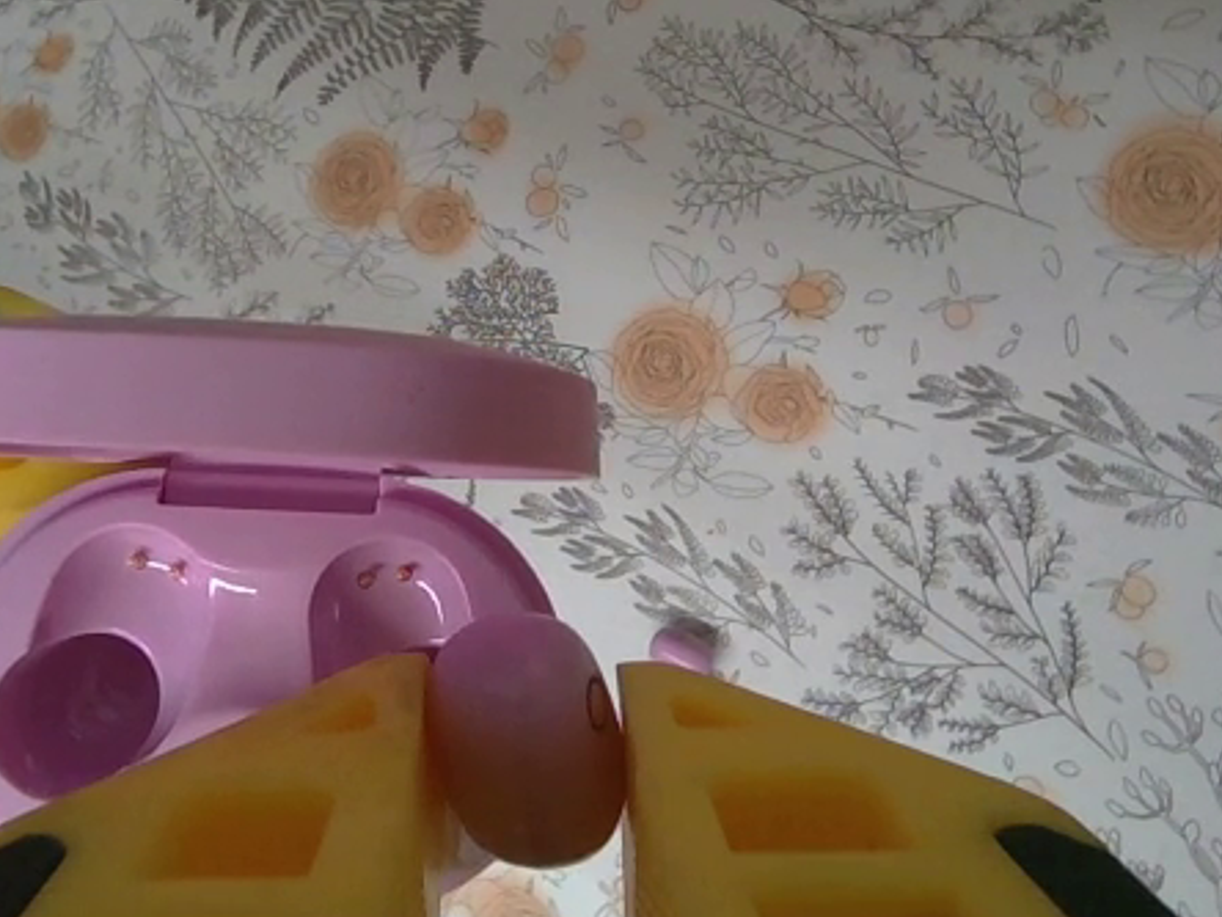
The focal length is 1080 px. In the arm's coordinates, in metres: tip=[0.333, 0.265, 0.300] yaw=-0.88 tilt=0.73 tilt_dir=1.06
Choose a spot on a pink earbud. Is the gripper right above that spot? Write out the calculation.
Pink earbud: at (524, 728)
Where the gripper would land: (525, 711)
Error right in the picture ≈ 0.004 m
Error up in the picture ≈ 0.000 m
Picture right, in the arm's axes = (cos(yaw), sin(yaw)) = (cos(-0.88), sin(-0.88)) = (0.637, -0.771)
Picture up, in the arm's axes = (-sin(yaw), cos(yaw)) = (0.771, 0.637)
Move = error right × picture right + error up × picture up = 0.004 × (0.637, -0.771) + 0.000 × (0.771, 0.637) = (0.003, -0.003) m
Goal = tip + move = (0.333, 0.265) + (0.003, -0.003) = (0.336, 0.262) m
Distance to move = √(0.003² + (-0.003)²) = 0.004 m
Lined up (within 0.02 m)? 0.004 < 0.02, so yes
